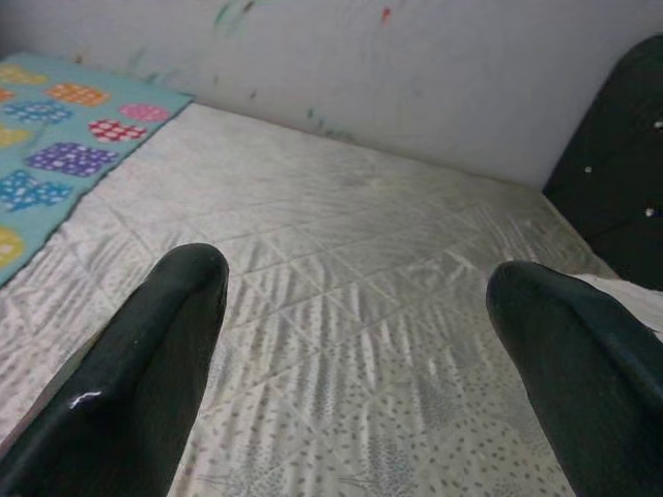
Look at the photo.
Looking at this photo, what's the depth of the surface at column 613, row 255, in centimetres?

112.7 centimetres.

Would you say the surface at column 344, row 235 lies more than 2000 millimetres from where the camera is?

No.

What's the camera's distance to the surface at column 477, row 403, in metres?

0.614 metres.

